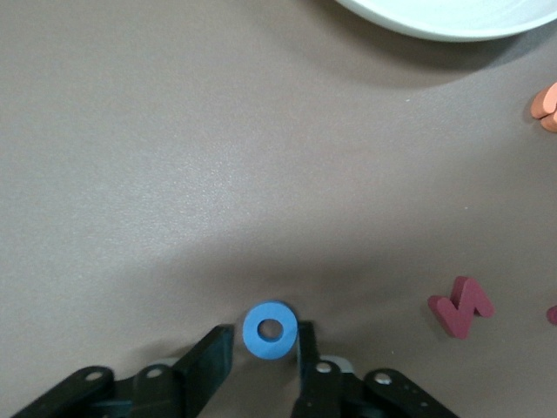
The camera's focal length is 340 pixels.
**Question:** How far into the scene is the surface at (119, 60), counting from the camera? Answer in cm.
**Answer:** 16.0 centimetres.

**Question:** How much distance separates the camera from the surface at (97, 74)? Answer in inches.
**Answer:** 6.2 inches.

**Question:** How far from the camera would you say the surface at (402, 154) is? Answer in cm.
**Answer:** 17.1 centimetres.

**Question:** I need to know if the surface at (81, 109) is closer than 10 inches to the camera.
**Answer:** Yes.

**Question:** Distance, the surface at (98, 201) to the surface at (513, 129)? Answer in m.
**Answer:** 0.214 metres.

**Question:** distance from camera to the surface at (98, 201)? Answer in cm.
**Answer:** 15.5 centimetres.

